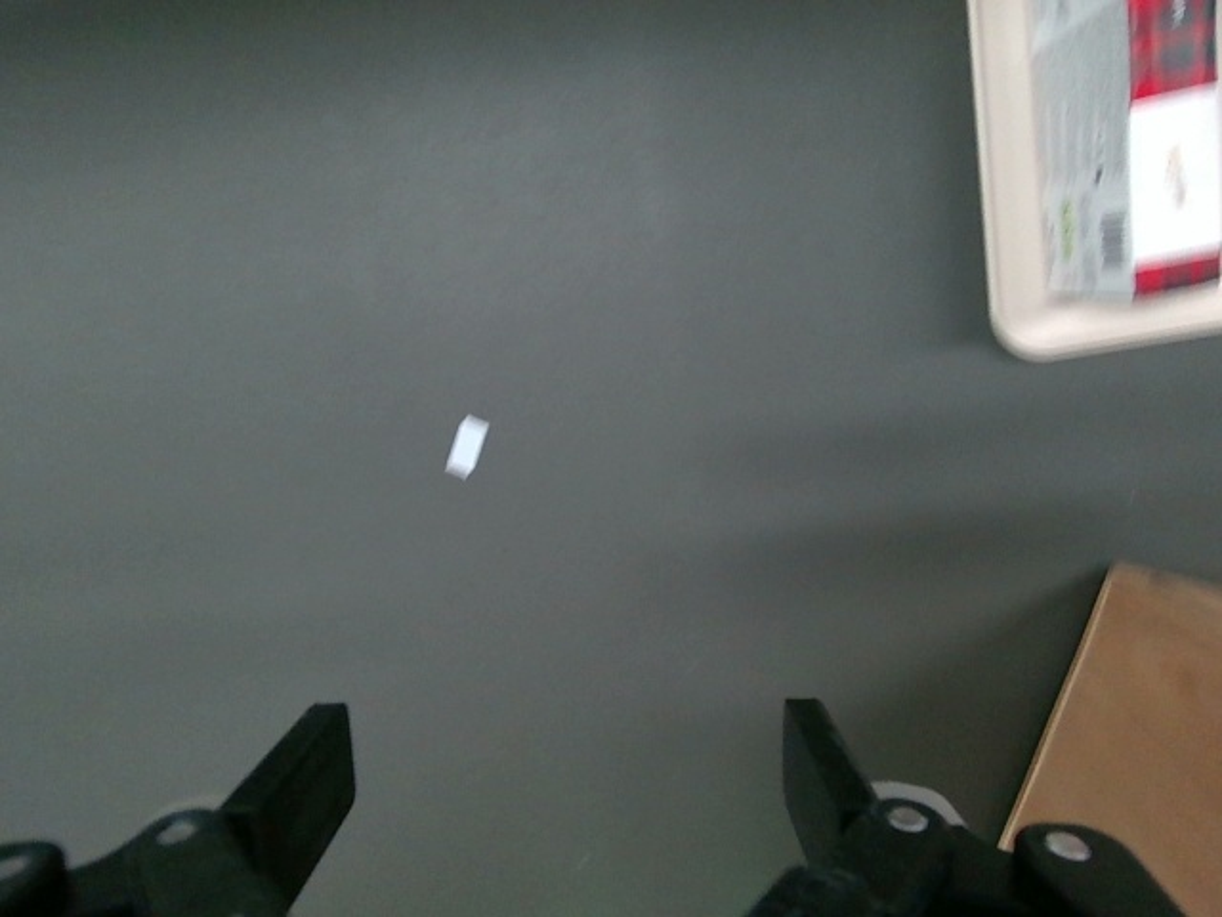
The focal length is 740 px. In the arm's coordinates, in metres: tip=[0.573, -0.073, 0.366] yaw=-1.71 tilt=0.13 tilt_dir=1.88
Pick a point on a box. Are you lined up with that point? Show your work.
Box: pixel (1127, 134)
Spot straight below the gripper: (656, 429)
Gap right in the image ≈ 0.234 m
Gap up in the image ≈ 0.164 m
Image right, in the arm's axes = (cos(yaw), sin(yaw)) = (cos(-1.71), sin(-1.71)) = (-0.139, -0.990)
Image up, in the arm's axes = (-sin(yaw), cos(yaw)) = (0.990, -0.139)
Move = gap right × image right + gap up × image up = 0.234 × (-0.139, -0.990) + 0.164 × (0.990, -0.139) = (0.130, -0.254) m
Goal = tip + move = (0.573, -0.073) + (0.130, -0.254) = (0.703, -0.327) m
Distance to move = √(0.130² + (-0.254)²) = 0.285 m
Lined up (within 0.02 m)? 0.285 ≥ 0.02, so no
